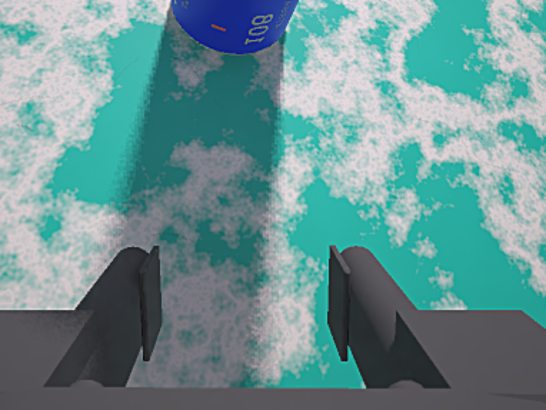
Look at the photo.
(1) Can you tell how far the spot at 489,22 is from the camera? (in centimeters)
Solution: 20.1 centimeters
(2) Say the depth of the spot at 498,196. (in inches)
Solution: 7.0 inches
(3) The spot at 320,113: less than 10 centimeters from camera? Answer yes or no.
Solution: no
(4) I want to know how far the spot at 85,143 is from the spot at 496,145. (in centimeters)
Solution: 17.7 centimeters
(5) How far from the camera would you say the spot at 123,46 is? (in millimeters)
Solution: 145 millimeters
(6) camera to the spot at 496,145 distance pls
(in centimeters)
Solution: 18.3 centimeters
